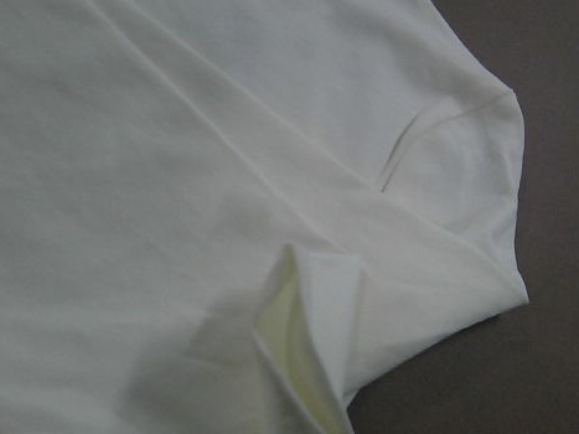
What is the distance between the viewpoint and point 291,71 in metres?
0.246

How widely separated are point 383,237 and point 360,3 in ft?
0.378

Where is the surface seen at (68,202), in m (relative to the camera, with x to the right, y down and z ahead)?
(-0.074, -0.005, 0.198)

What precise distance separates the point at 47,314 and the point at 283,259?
0.079 meters

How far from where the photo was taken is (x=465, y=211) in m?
0.246

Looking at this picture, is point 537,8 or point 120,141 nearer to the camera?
point 120,141

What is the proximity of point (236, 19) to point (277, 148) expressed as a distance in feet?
0.198

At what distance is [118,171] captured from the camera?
8.16 inches

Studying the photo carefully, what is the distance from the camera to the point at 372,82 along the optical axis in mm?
257

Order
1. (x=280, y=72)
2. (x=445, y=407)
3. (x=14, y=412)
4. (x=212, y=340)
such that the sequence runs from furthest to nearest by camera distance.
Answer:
(x=280, y=72)
(x=445, y=407)
(x=212, y=340)
(x=14, y=412)

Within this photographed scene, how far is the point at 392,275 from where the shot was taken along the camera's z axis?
219mm

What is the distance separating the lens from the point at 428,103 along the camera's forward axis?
0.262 metres

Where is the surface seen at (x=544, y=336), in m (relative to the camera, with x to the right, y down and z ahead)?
(0.112, 0.052, 0.244)

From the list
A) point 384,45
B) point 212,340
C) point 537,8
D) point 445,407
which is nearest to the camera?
point 212,340

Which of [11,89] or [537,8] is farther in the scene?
[537,8]

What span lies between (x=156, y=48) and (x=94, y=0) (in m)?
0.029

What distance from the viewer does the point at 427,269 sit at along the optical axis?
8.79 inches

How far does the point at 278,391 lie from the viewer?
17.0cm

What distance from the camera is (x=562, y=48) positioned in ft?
1.007

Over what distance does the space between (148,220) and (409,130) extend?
0.395 feet

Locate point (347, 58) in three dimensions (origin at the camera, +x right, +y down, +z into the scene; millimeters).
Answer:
(26, -70, 257)

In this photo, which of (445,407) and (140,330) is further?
(445,407)

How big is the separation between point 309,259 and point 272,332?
1.18 inches
